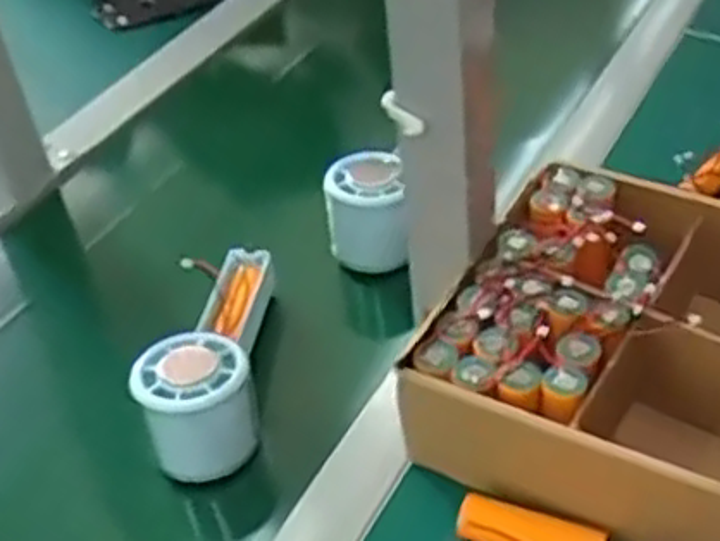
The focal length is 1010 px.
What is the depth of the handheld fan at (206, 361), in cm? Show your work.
Endpoints: (230, 249), (207, 482)
True span ≈ 13.0 cm
Apparent span = sqrt((230 - 207)^2 + (482 - 249)^2) = 234 px
Depth = focal length * true span / apparent span = 1010 * 13.0 / 234 = 56.1 cm
